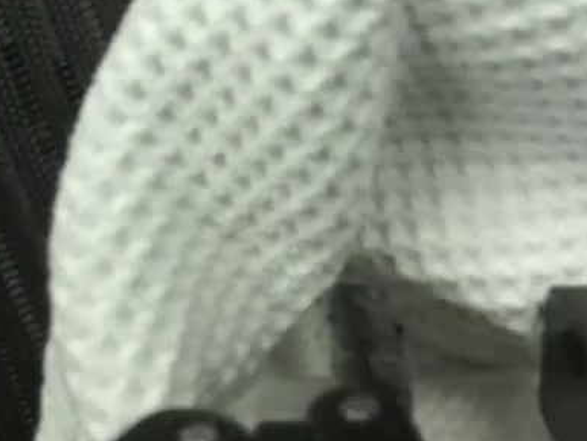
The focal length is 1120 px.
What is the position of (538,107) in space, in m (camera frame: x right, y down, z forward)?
(0.033, -0.015, 0.153)

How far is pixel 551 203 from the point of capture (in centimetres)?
16.4

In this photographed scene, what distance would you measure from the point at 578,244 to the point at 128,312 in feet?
0.216

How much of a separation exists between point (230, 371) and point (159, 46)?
0.047m

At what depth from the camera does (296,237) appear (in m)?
0.155

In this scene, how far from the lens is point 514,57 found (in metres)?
0.146

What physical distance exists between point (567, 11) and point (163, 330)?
6.7cm

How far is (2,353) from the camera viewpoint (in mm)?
257

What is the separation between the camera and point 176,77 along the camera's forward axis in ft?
0.474

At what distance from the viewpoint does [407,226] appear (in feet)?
0.551

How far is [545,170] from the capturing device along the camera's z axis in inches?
6.40

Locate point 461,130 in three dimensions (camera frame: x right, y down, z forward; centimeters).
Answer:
(2.4, -1.3, 16.2)

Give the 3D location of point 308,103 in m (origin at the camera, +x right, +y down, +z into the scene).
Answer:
(0.002, -0.015, 0.142)

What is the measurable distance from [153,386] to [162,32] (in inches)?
1.87

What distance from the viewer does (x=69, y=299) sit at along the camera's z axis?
0.152m

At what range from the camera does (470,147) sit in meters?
0.163
